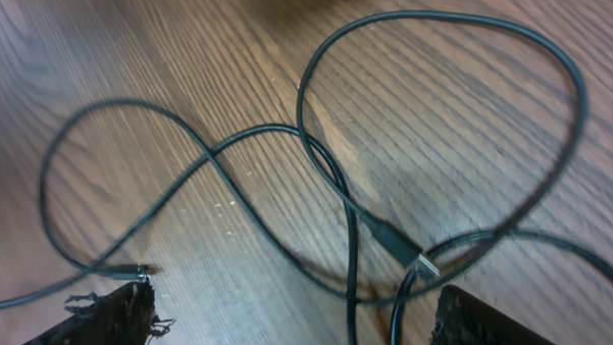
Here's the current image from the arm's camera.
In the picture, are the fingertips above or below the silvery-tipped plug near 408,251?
below
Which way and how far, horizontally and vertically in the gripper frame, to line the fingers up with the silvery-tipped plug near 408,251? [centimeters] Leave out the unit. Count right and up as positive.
(6.0, -4.1)
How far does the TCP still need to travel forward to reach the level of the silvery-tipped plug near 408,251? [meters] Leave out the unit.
0.077
